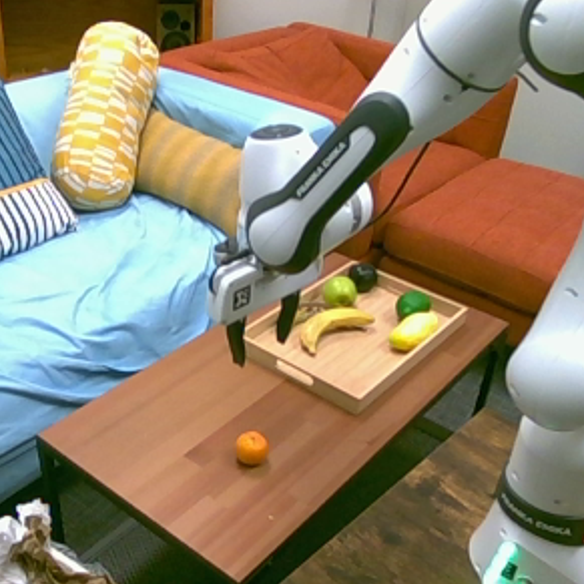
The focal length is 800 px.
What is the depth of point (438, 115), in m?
0.789
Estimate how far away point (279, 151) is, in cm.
97.5
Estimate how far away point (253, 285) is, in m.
1.092
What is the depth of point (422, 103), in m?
0.783
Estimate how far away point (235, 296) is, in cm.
107.2
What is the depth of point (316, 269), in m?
1.166
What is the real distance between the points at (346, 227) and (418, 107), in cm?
20.0
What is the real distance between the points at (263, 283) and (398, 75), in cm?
37.8
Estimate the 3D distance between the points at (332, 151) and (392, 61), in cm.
10.4
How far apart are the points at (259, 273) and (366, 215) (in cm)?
17.1
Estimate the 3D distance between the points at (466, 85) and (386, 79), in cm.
7.8
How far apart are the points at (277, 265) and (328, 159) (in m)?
0.144
